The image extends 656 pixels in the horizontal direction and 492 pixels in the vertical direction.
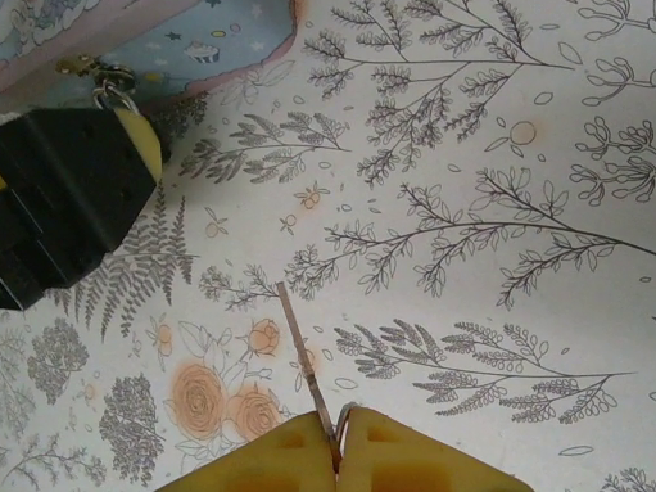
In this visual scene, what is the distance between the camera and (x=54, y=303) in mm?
346

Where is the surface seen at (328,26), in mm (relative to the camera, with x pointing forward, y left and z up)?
(236, 0, 103)

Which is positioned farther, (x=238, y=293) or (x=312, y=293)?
(x=238, y=293)

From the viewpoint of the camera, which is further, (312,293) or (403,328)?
(312,293)

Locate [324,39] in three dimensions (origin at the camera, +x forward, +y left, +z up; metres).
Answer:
(0.236, 0.002, 0.097)

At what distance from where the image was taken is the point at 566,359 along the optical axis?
0.170 metres

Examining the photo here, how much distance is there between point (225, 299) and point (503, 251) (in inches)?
5.55

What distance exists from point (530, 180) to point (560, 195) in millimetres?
12

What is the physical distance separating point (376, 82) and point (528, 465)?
0.162 meters

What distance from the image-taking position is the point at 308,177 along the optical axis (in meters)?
0.235

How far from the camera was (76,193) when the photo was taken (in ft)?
0.624

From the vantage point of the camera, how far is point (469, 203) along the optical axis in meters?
0.193

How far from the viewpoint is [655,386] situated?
15.6 centimetres

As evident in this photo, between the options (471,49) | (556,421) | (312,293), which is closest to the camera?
(556,421)

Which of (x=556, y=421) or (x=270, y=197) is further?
(x=270, y=197)

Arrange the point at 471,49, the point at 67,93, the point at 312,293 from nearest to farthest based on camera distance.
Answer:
the point at 471,49 → the point at 312,293 → the point at 67,93

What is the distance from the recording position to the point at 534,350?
17.6 centimetres

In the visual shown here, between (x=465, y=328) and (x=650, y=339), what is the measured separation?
60 millimetres

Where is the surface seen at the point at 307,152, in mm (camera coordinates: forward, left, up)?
(237, 10, 44)

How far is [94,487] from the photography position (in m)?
0.307

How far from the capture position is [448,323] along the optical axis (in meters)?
0.193

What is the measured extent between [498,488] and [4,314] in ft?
1.377

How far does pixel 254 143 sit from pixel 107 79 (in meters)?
0.073
